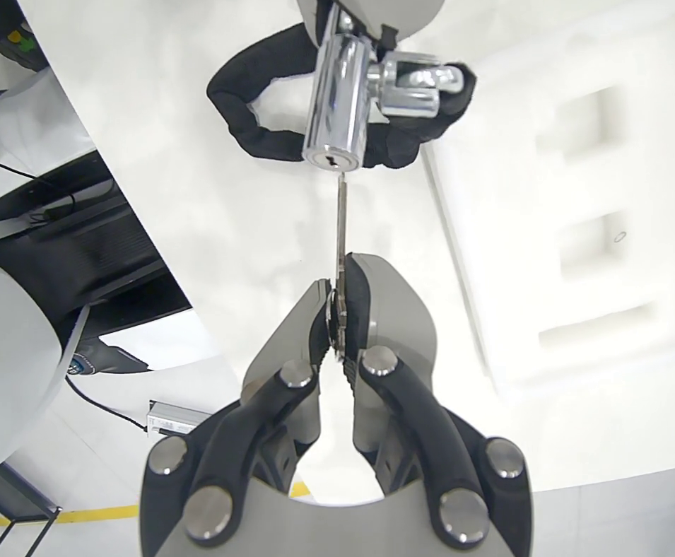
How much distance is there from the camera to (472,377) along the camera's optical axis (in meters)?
0.370

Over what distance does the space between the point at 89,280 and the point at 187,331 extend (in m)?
0.214

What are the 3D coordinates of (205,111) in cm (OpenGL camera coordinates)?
(-10.8, 13.4, -27.2)

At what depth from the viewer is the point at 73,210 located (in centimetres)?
65.2

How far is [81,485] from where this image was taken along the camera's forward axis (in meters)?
1.542

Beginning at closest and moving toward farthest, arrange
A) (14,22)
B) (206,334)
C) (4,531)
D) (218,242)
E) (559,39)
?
(559,39) → (218,242) → (14,22) → (206,334) → (4,531)

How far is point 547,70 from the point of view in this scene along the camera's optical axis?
200 millimetres

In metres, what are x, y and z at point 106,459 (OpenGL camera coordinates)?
(-1.009, -0.783, -1.440)

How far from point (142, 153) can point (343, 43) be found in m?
0.265

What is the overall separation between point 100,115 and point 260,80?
149mm

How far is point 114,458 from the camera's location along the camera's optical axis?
143.4 cm

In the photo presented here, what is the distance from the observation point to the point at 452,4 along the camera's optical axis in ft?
0.716

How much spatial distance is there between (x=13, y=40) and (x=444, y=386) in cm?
101.7

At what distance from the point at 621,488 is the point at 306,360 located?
2.060 m

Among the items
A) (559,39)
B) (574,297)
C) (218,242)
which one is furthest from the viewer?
(218,242)

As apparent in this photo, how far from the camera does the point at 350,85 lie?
0.099 metres

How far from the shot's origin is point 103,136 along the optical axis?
29.1cm

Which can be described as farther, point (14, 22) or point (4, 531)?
point (4, 531)

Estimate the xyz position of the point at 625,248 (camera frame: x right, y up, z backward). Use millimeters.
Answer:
(227, 24, -251)

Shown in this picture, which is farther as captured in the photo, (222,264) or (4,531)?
(4,531)

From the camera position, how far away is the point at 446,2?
218 mm

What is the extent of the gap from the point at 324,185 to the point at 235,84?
99 mm

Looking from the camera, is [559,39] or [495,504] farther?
[559,39]
